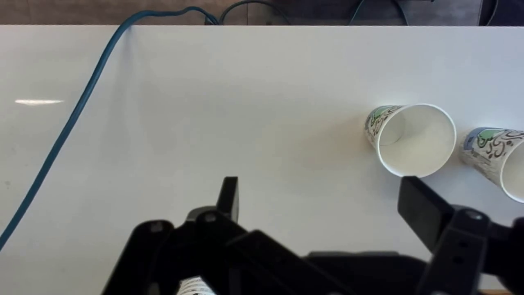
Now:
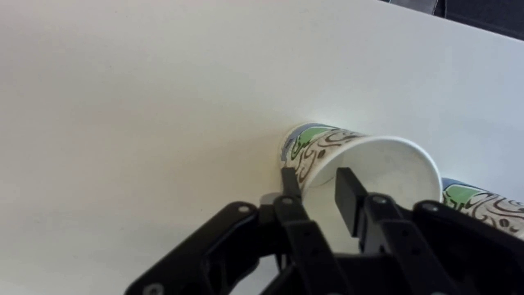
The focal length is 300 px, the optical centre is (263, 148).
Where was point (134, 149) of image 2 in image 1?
[281, 136]
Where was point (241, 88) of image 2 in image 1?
[336, 92]
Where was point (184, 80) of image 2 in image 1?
[304, 94]
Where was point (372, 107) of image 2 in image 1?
[419, 89]
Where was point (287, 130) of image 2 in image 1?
[367, 112]
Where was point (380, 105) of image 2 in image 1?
[424, 87]
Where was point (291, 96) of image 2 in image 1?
[366, 91]
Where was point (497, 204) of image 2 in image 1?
[508, 134]
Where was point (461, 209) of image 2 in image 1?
[487, 142]
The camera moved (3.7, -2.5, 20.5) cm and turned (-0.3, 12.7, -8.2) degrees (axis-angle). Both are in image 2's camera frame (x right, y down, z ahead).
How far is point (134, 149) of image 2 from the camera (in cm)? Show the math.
Match in image 1: (281, 136)
Lens distortion: small
With the camera's turn undone = (281, 136) rotated by (0.3, -12.7, 8.2) degrees = (216, 132)
Disparity in x = 216 - 134 = 82 px
Pixels from centre = 216 - 263 = -47 px
Depth = (focal length * move right - pixels from centre * move ahead) / disparity = (300 * 3.7 - (-47) * 20.5) / 82 = (1110 - (-963.5)) / 82 = 2073.5 / 82 = 25.3 cm
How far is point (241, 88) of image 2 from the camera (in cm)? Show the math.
Match in image 1: (336, 92)
Lens distortion: small
With the camera's turn undone = (336, 92) rotated by (0.3, -12.7, 8.2) degrees = (275, 98)
Disparity in x = 275 - 241 = 34 px
Pixels from centre = 275 - 263 = 12 px
Depth = (focal length * move right - pixels from centre * move ahead) / disparity = (300 * 3.7 - 12 * 20.5) / 34 = (1110 - 246) / 34 = 864 / 34 = 25.4 cm
